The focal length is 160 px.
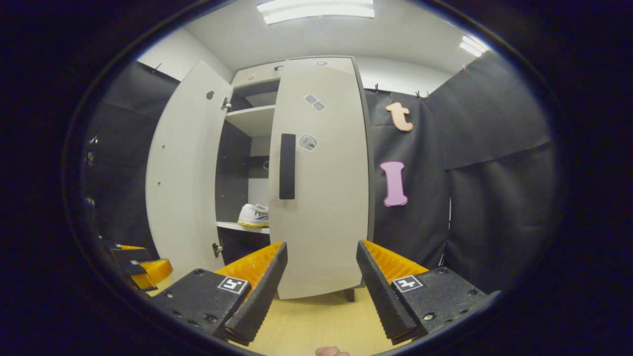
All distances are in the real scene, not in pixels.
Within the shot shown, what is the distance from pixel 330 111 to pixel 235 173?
465 millimetres

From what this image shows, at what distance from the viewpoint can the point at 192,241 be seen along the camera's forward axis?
0.307 metres

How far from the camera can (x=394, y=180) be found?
0.896 meters

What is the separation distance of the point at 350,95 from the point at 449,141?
2.824 feet

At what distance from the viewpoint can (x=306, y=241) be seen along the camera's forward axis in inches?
13.66

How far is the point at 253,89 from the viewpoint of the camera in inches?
20.54

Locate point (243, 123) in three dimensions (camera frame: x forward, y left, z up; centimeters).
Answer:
(56.5, 30.7, 27.4)

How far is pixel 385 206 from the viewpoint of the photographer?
2.922ft

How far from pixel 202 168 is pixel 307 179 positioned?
0.331 metres

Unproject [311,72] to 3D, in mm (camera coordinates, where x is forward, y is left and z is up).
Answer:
(397, 20, 405)

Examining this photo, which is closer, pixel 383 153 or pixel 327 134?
pixel 327 134

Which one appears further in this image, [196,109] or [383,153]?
[383,153]

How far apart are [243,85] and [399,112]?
1038 mm

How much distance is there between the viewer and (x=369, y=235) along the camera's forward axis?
390 mm

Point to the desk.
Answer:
[316, 324]

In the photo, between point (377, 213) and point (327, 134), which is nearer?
point (327, 134)

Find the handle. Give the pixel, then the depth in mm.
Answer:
[287,165], 332 mm

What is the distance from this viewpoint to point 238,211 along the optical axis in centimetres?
61.0

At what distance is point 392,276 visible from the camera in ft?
0.261
